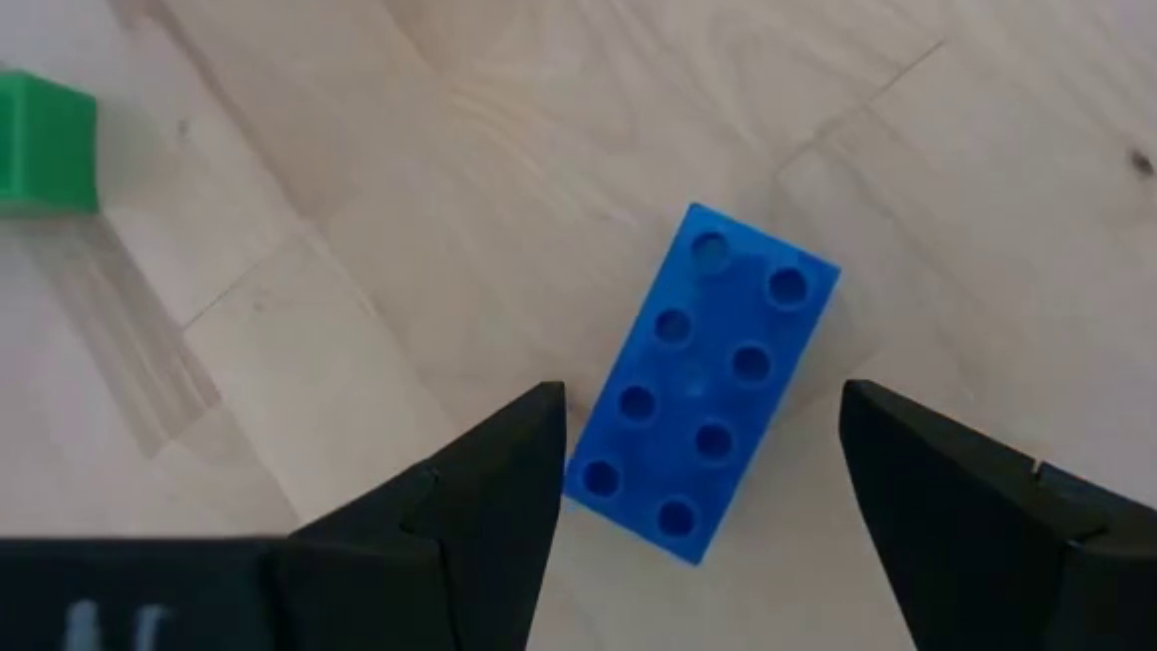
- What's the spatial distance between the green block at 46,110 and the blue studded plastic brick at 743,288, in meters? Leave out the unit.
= 0.184
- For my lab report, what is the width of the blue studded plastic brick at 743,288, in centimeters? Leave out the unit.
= 3.2
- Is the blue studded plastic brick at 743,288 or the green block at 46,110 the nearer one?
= blue studded plastic brick
